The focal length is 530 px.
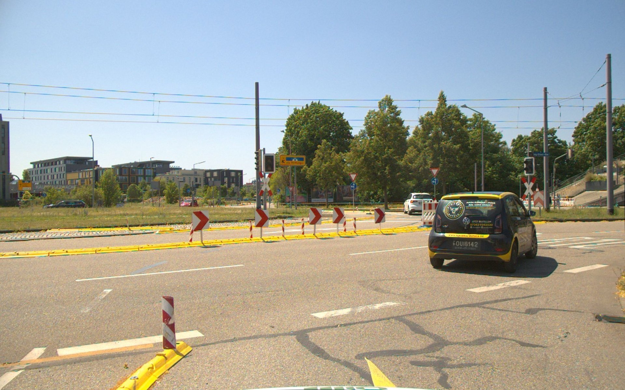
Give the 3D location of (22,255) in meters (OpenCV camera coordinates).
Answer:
(-6.75, 1.40, 12.01)

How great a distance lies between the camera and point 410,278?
9.37 m

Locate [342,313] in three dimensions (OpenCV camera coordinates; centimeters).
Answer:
(31, 147, 667)

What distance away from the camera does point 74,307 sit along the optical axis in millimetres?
7031

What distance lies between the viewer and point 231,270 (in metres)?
9.99

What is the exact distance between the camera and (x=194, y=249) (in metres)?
13.8

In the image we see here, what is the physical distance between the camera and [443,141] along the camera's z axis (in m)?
57.0

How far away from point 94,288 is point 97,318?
2103mm

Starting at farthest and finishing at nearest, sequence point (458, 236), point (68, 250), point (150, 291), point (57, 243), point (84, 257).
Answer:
point (57, 243)
point (68, 250)
point (84, 257)
point (458, 236)
point (150, 291)

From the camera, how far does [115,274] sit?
9.61m

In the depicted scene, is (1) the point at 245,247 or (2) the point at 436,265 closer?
(2) the point at 436,265

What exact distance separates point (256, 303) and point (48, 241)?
11560mm

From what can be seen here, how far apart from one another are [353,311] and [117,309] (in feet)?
10.3

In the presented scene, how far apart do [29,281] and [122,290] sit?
2132 millimetres

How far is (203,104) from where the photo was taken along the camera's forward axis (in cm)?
3280

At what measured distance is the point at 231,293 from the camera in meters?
8.00

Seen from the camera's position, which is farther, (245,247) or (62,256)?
(245,247)

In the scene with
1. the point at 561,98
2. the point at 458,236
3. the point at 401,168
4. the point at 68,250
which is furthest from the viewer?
the point at 401,168

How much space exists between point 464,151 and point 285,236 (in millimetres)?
43024

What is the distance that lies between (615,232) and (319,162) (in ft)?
177

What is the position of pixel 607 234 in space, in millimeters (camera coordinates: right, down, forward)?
(10235, 1437, 18540)

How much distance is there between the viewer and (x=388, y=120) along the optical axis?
6356cm

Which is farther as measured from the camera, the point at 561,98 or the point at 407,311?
the point at 561,98
